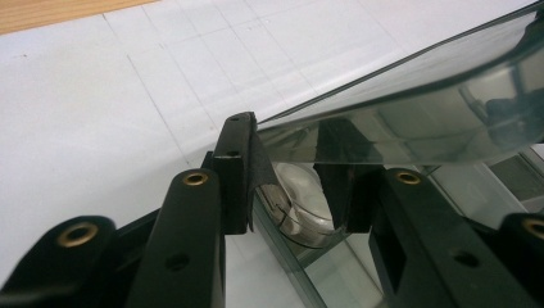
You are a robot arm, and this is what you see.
1. Judging from the image, how far is the surface at (x=216, y=116) from the surface at (x=386, y=229) in cm? No need to be exact. Use a full sentence.
distance from the surface at (x=216, y=116) to the surface at (x=386, y=229) is roughly 16 cm
2. What distance separates the surface at (x=395, y=295) from the camera in cm? No need to be exact. Use a full sentence.
From the lens, the surface at (x=395, y=295) is about 7 cm away.
3. Find the distance between the surface at (x=109, y=13) and the camera. Give it in cm. No need to be exact. Use a full sentence.
The photo places the surface at (x=109, y=13) at a depth of 23 cm.
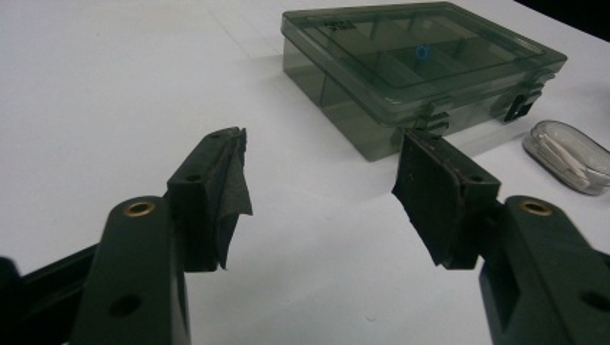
4. Judging from the image, how far is the oval case seen at (x=568, y=153) from the surface at (x=511, y=118) in cm? No need to be exact. Use a full sentence.
distance from the oval case seen at (x=568, y=153) to the surface at (x=511, y=118) is roughly 5 cm
5. What distance separates the oval case seen at (x=568, y=153) from the camera in cm? No need to be exact. Use a full sentence.
From the lens, the oval case seen at (x=568, y=153) is about 22 cm away.
6. Find the distance between the surface at (x=364, y=298) and the camera. Give it in cm. No need to be exact. Use a full sentence.
The photo places the surface at (x=364, y=298) at a depth of 14 cm.
